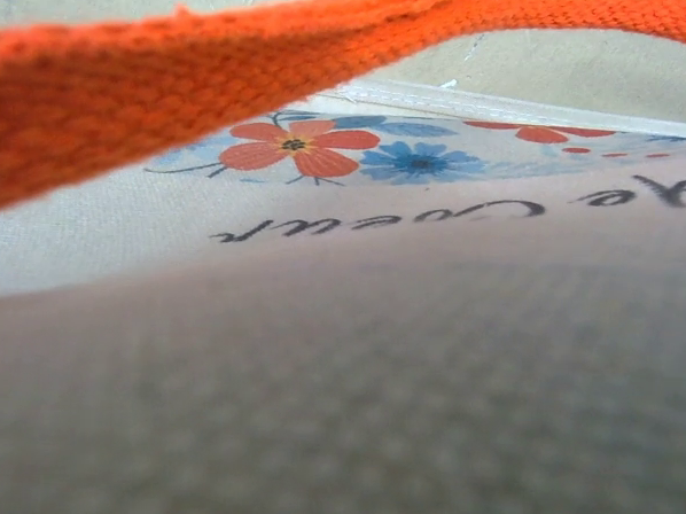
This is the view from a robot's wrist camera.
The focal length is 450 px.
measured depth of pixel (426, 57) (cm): 22.7
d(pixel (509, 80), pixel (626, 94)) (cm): 5.6
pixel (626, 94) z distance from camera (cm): 22.0
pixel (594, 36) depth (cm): 21.4
